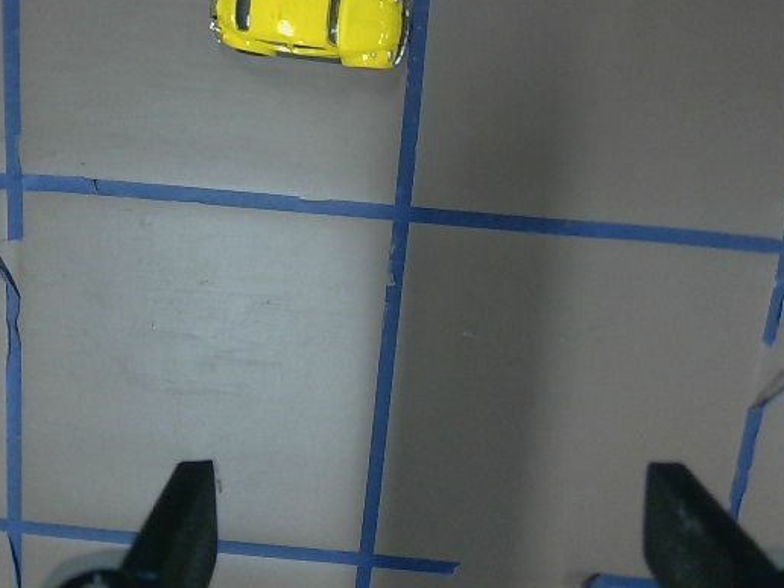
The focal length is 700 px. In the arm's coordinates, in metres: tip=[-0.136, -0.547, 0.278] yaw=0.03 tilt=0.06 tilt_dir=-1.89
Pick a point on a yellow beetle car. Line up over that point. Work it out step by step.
Yellow beetle car: at (266, 11)
Spot straight below the gripper: (399, 244)
Gap right in the picture: about -0.074 m
Gap up in the picture: about 0.139 m
Picture right, in the arm's axes = (cos(yaw), sin(yaw)) = (cos(0.03), sin(0.03)) = (1.000, 0.030)
Picture up, in the arm's axes = (-sin(yaw), cos(yaw)) = (-0.030, 1.000)
Move = gap right * picture right + gap up * picture up = -0.074 * (1.000, 0.030) + 0.139 * (-0.030, 1.000) = (-0.078, 0.137) m
Goal = tip + move = (-0.136, -0.547) + (-0.078, 0.137) = (-0.214, -0.410) m
Length of the move = sqrt((-0.078)^2 + 0.137^2) = 0.158 m
Lined up to begin with (within 0.02 m)? 0.158 >= 0.02, so no
